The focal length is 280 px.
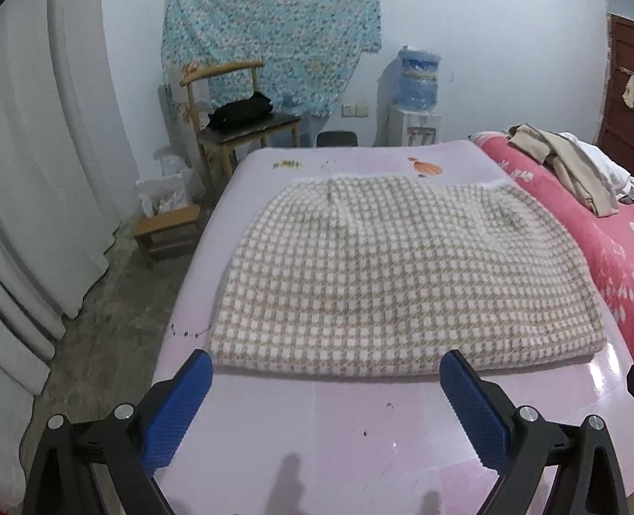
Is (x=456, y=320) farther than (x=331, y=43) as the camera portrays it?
No

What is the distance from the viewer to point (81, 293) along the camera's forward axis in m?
0.848

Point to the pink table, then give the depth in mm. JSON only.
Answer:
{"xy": [322, 448], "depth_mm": 171}

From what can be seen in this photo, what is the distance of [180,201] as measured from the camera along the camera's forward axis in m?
1.180

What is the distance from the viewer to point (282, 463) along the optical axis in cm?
16.3

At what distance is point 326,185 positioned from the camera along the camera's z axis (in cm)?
36.0

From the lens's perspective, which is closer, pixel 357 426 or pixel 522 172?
pixel 357 426

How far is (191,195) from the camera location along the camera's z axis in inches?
50.98

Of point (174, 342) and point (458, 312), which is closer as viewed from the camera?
point (458, 312)

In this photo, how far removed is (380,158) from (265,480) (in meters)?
0.555

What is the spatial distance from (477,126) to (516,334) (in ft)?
5.998

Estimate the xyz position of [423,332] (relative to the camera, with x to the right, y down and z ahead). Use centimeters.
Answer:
(8.4, 5.8, 20.6)

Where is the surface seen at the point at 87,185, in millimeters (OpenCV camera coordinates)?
(-1023, -341, 919)

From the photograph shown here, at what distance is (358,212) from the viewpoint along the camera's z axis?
1.021ft

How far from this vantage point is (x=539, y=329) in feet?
0.646

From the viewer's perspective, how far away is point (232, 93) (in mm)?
1372

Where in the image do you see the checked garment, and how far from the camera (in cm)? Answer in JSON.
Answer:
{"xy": [395, 280], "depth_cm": 23.6}

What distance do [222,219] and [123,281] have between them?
85.8 centimetres

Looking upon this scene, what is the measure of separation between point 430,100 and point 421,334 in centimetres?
154.8
